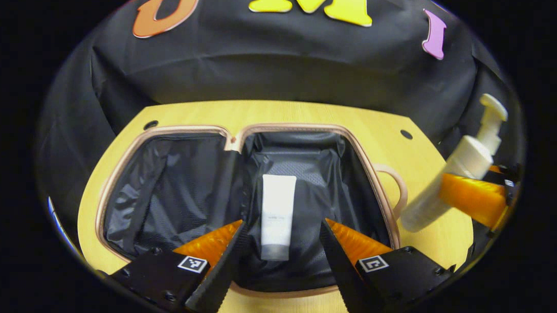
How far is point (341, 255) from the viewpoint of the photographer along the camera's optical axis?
0.08 meters

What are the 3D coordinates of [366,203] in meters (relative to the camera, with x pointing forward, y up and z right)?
(0.216, -0.083, 0.135)

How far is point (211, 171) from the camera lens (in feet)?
0.80

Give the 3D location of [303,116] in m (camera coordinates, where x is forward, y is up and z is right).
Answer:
(0.454, 0.132, 0.070)

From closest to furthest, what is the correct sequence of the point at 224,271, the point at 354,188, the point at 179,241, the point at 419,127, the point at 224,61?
the point at 224,271 → the point at 179,241 → the point at 354,188 → the point at 224,61 → the point at 419,127

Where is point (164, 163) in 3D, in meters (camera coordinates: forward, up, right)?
(0.255, -0.016, -0.217)

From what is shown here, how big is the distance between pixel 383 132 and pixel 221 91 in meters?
0.54

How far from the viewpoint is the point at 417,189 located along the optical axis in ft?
0.95

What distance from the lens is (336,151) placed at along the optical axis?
316 millimetres

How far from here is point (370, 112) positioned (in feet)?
1.65

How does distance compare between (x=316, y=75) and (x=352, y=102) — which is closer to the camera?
(x=316, y=75)

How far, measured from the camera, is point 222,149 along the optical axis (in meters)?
0.26

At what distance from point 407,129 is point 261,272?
2.191 feet

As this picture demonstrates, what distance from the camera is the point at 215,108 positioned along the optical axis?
1.499 feet

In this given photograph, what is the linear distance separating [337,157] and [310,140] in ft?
0.23

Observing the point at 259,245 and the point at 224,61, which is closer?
the point at 259,245

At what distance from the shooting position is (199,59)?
35.3 cm

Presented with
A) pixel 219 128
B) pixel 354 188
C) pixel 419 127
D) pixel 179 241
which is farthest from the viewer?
pixel 419 127

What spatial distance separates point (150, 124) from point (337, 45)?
0.62 metres

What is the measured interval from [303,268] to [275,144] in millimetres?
251

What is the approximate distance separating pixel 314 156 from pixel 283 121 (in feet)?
0.55

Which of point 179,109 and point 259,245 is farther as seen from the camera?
point 179,109

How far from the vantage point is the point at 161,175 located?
238mm
